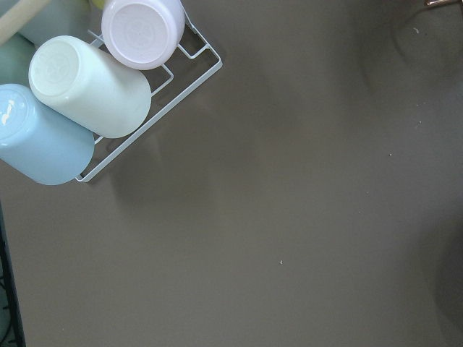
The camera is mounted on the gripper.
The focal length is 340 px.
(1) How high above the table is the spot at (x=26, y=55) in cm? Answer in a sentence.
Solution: Measured up from the table, the spot at (x=26, y=55) is at 10.6 cm.
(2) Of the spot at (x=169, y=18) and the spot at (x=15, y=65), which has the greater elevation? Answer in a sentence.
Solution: Of the spot at (x=169, y=18) and the spot at (x=15, y=65), the spot at (x=169, y=18) is higher.
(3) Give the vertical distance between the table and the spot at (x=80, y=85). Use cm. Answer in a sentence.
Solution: The spot at (x=80, y=85) is 16.1 cm above the table.
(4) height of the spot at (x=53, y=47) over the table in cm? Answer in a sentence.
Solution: Relative to the table, the height of the spot at (x=53, y=47) is 16.5 cm.
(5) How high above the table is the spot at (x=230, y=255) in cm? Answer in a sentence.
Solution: Relative to the table, the height of the spot at (x=230, y=255) is 0.0 cm.
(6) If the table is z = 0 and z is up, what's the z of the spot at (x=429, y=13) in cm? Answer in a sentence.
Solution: Measured up from the table, the spot at (x=429, y=13) is at 0.0 cm.
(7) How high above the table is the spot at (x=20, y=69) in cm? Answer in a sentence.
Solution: Relative to the table, the height of the spot at (x=20, y=69) is 11.1 cm.
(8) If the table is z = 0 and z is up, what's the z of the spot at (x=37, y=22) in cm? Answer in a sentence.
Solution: The spot at (x=37, y=22) is 12.1 cm above the table.
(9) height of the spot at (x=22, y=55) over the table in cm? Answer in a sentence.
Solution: The spot at (x=22, y=55) is 11.0 cm above the table.
